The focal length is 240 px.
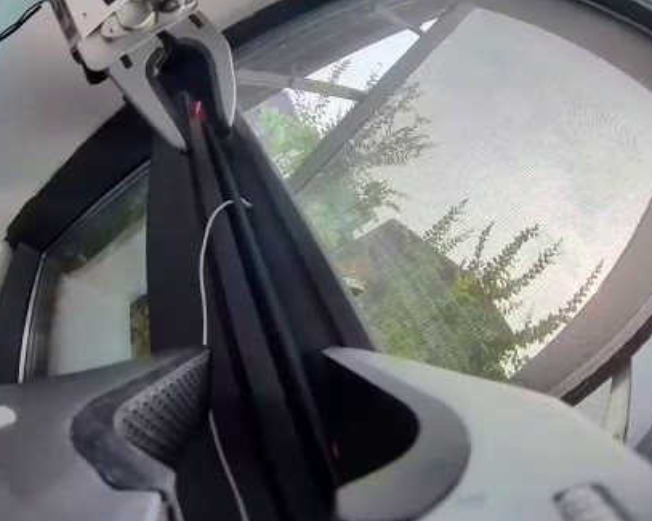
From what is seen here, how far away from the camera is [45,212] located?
13.12 inches

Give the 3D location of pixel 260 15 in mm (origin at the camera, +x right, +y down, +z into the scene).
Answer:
(-88, -425, 290)

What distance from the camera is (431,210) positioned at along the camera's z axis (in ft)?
1.46

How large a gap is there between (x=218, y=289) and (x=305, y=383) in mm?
60

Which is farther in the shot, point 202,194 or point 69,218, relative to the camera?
point 69,218

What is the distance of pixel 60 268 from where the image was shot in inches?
17.55

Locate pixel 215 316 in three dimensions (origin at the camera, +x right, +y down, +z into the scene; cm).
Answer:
(-5.3, 2.9, 11.0)

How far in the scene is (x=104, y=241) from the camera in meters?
0.48

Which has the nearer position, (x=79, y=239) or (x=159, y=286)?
(x=159, y=286)

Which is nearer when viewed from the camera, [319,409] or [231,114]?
[319,409]

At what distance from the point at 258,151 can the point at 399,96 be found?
0.52 metres

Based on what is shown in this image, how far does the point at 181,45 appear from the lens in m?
0.13

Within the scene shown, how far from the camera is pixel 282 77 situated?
0.40 m

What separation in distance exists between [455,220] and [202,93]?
43.0 centimetres

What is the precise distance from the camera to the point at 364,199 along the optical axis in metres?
0.52

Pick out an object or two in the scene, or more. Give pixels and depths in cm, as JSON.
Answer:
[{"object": "bar", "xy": [233, 298], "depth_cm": 11.1}]

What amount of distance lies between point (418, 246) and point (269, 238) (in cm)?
37.3

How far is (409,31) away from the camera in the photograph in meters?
0.43
